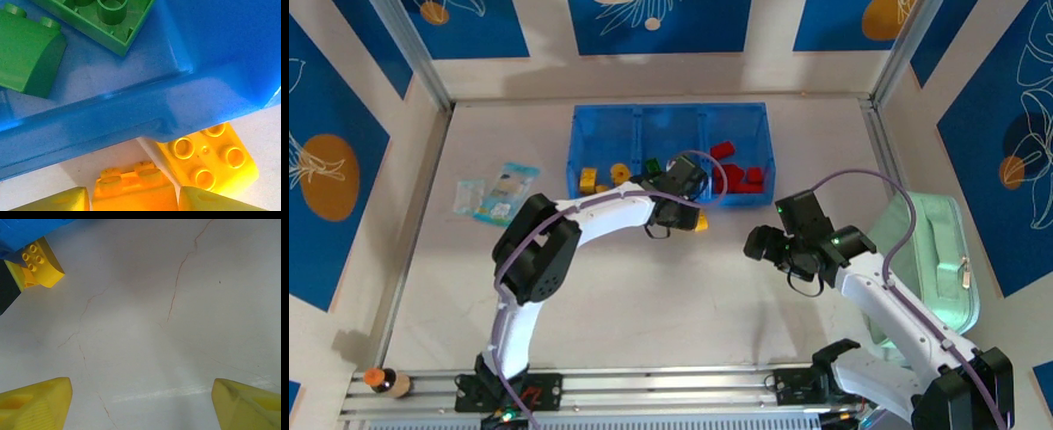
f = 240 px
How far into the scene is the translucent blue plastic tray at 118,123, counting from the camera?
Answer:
6.2 cm
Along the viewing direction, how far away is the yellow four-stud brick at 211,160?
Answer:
10.2 cm
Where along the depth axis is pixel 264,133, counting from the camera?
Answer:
12.8 cm
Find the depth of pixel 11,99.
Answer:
10.8 cm
